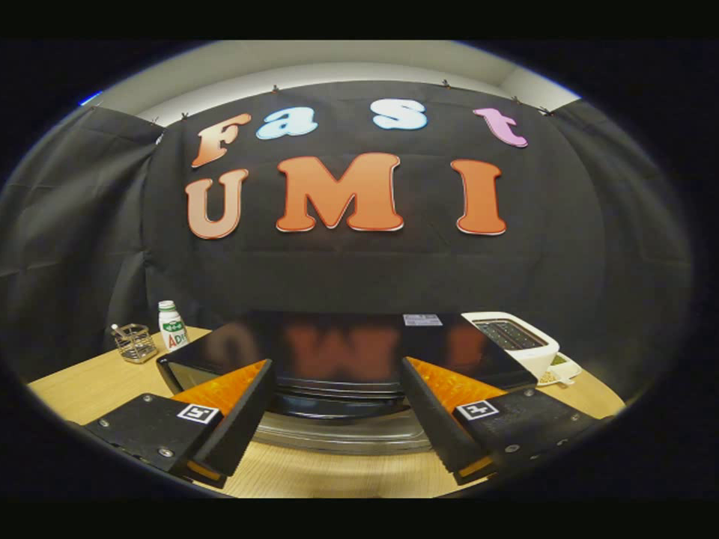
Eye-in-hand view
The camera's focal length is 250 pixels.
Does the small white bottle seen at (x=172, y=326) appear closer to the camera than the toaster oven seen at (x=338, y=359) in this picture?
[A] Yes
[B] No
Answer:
[B]
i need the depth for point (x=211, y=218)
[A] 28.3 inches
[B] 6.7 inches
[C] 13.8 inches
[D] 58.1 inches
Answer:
[A]
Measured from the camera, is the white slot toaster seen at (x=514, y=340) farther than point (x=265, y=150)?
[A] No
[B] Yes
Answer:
[A]
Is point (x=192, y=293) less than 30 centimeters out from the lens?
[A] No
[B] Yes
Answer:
[A]
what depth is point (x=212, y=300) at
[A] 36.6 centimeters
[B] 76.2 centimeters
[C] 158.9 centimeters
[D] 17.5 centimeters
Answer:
[B]
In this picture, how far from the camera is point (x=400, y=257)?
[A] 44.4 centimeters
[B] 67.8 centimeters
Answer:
[B]
